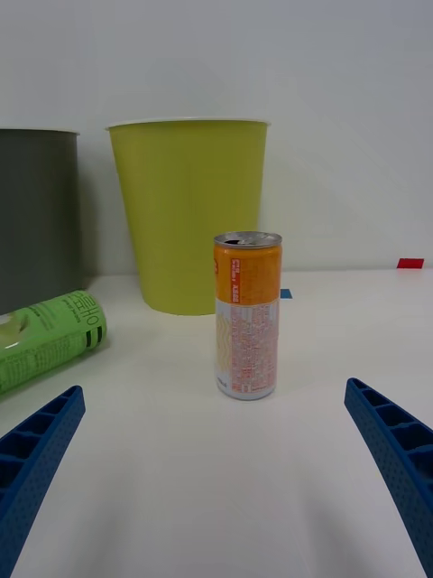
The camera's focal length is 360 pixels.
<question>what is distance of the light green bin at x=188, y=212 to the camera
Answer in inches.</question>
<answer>Approx. 16 inches</answer>
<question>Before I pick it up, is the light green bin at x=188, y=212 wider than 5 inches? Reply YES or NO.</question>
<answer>YES</answer>
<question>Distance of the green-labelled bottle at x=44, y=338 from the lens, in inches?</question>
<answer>Approx. 12 inches</answer>
